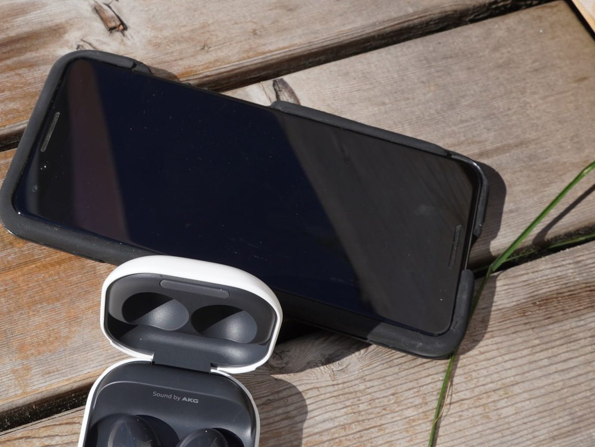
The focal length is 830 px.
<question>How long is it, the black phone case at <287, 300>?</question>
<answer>around 14.4 cm</answer>
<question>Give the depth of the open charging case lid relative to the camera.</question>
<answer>around 22.8 cm</answer>
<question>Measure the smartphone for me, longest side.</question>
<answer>around 14.3 cm</answer>
